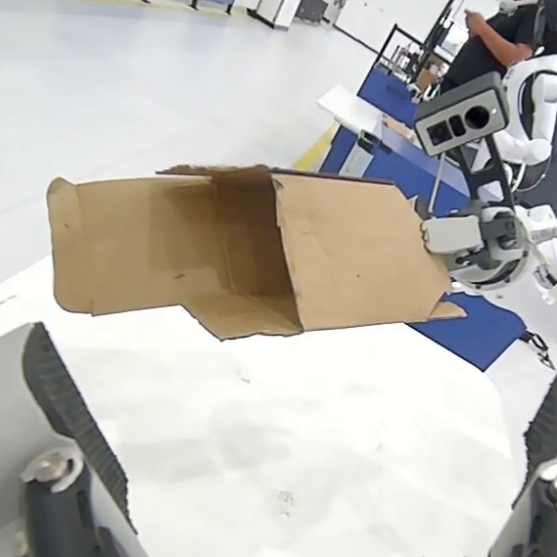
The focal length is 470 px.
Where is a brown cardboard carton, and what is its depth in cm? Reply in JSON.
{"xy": [256, 250], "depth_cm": 24.3}
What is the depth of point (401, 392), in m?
0.61
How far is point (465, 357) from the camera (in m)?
1.38
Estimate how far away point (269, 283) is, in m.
0.24
